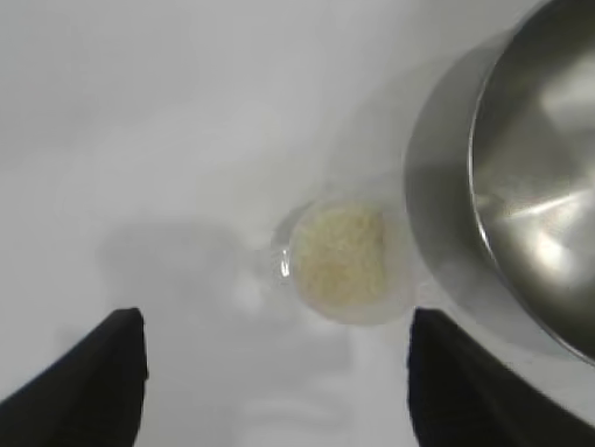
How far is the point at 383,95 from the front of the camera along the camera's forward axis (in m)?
0.39

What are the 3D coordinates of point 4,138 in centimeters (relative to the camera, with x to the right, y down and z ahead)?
(-18.3, -5.3, 37.2)

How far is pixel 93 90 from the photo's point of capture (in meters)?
0.38

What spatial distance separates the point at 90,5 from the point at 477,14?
25.1 cm

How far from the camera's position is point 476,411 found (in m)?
0.09

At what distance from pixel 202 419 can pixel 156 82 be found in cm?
21.1

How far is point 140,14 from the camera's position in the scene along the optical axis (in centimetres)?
38.5

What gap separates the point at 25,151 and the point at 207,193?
11.6 cm

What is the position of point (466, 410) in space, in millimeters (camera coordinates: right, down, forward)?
(26, 29, 95)

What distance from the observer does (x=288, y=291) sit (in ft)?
1.22

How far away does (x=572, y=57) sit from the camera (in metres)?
0.37

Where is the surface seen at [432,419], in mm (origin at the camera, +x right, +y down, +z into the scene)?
(24, 35, 110)

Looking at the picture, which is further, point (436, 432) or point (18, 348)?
point (18, 348)

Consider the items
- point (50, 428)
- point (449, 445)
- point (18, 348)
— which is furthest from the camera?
point (18, 348)

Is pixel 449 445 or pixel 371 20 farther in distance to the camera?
pixel 371 20

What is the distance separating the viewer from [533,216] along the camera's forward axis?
0.38 metres

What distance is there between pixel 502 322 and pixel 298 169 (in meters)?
0.16

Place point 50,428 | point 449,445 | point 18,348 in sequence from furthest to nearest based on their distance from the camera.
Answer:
1. point 18,348
2. point 449,445
3. point 50,428

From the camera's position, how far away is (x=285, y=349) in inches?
14.47

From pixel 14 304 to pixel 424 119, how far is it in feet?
0.91

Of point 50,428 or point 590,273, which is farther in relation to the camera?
point 590,273

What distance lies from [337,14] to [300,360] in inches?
8.73

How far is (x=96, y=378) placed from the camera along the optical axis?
0.305 feet
